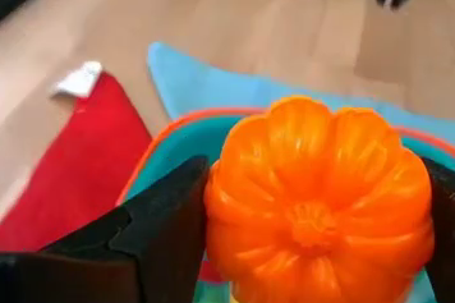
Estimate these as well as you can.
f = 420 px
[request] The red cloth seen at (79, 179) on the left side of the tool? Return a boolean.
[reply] True
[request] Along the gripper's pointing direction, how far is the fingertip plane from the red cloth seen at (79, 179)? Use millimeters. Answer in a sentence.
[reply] Looking down the gripper's axis, the fingertips are behind the red cloth seen at (79, 179) by 170 mm.
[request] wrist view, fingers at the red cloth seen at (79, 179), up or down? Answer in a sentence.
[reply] To aim directly at the red cloth seen at (79, 179), the end effector must shift, in its own camera frame, down.
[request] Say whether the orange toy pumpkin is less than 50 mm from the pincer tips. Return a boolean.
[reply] True
